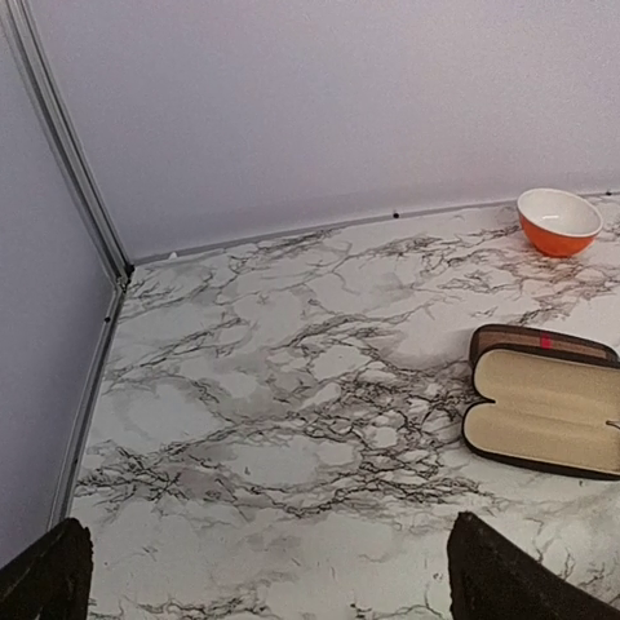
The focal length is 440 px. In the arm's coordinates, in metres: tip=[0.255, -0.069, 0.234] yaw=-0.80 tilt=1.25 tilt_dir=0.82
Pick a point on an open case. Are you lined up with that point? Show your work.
Open case: pixel (553, 413)
Going straight down, the gripper lands: below the picture
Offset right in the picture ≈ 0.212 m
Offset up in the picture ≈ 0.138 m
Picture right, in the arm's axes = (cos(yaw), sin(yaw)) = (cos(-0.80), sin(-0.80)) = (0.697, -0.717)
Picture up, in the arm's axes = (-sin(yaw), cos(yaw)) = (0.717, 0.697)
Move = offset right · picture right + offset up · picture up = 0.212 · (0.697, -0.717) + 0.138 · (0.717, 0.697) = (0.247, -0.056) m
New position = tip + move = (0.255, -0.069) + (0.247, -0.056) = (0.502, -0.125) m
Length of the move = √(0.247² + (-0.056)²) = 0.253 m
Lined up (within 0.02 m)? 0.253 ≥ 0.02, so no
